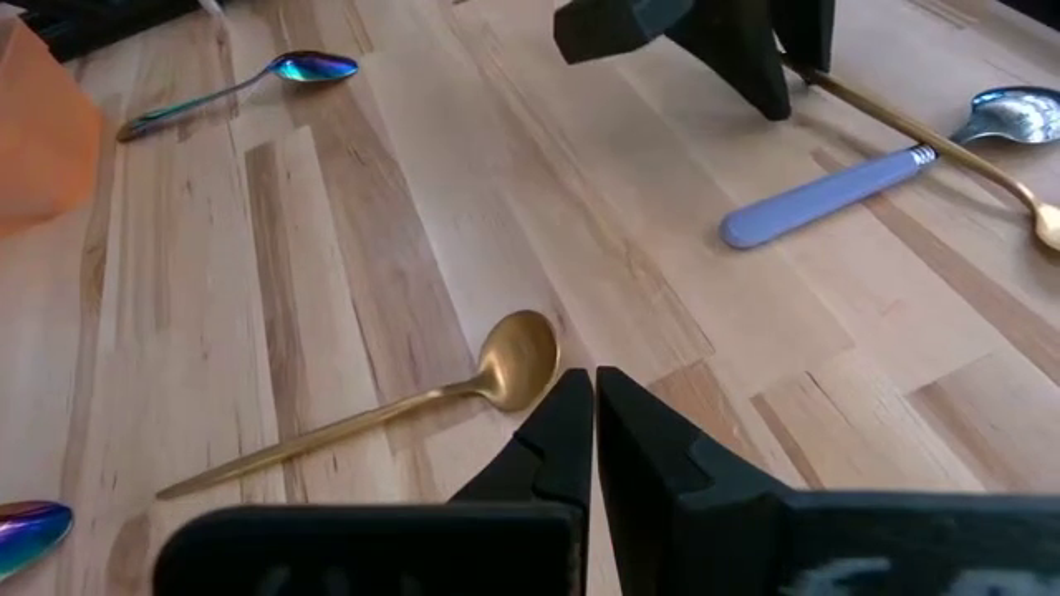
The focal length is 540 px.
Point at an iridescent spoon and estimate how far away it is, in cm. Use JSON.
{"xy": [303, 67], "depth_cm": 34.7}
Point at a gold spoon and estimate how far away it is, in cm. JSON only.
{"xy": [520, 346], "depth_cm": 20.7}
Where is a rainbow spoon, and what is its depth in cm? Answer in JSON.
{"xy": [35, 520], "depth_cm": 21.5}
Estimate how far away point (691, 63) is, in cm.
29.9
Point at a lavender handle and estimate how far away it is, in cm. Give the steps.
Location: (759, 222)
Endpoints: (722, 237), (935, 155)
Apparent span = sqrt((935 - 722)^2 + (237 - 155)^2) = 228 px
True span ≈ 10.0 cm
Distance from the camera = focal length * true span / apparent span = 540 * 10.0 / 228 = 23.7 cm
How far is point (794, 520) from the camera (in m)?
0.04
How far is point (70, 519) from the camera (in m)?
0.22
